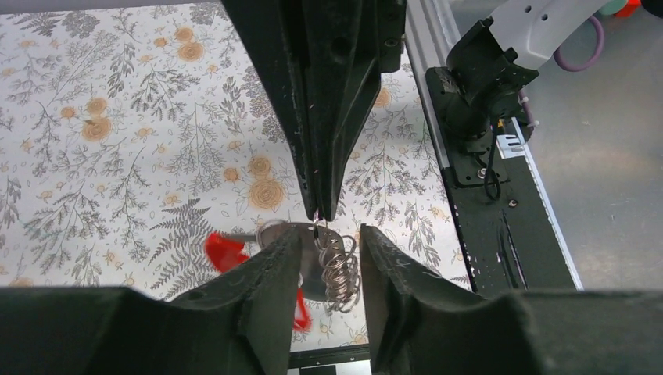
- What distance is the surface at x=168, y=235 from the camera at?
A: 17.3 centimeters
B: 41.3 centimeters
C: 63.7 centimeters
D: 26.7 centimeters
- B
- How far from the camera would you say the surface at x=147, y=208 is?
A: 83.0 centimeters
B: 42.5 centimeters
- B
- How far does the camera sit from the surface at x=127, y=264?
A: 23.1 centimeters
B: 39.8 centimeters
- B
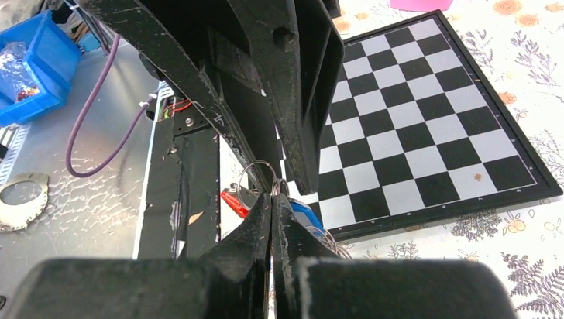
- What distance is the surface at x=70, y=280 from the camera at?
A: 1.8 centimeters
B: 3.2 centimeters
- B
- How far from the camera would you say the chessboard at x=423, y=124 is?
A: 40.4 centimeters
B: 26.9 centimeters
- A
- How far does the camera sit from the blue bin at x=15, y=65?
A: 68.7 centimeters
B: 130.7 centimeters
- A
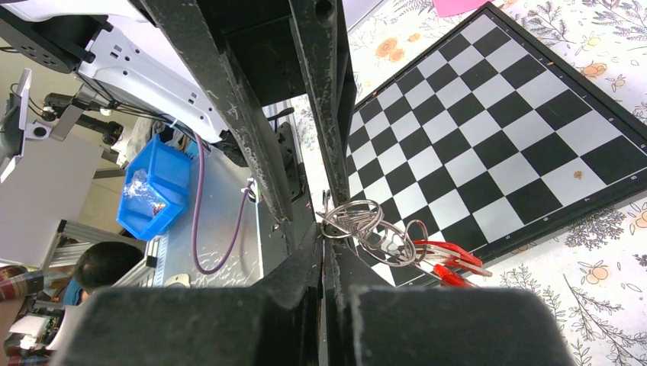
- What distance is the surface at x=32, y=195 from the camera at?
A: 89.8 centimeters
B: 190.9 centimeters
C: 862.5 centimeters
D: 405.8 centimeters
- B
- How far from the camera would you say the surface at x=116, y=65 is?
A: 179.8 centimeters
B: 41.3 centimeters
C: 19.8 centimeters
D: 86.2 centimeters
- B
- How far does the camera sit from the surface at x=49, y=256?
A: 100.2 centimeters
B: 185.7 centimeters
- B
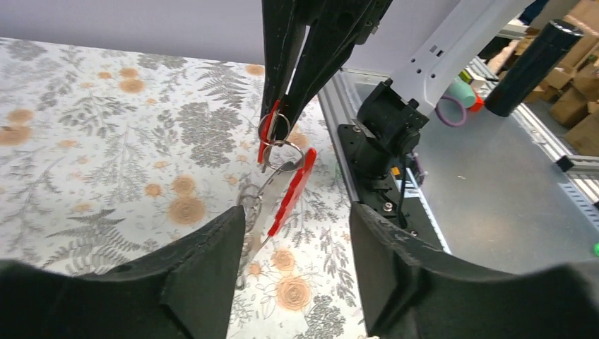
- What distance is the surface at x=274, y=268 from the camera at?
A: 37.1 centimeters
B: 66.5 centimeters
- A
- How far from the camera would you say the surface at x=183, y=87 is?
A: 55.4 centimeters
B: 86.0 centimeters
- A
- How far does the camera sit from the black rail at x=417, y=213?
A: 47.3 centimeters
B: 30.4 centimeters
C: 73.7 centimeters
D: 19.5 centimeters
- A
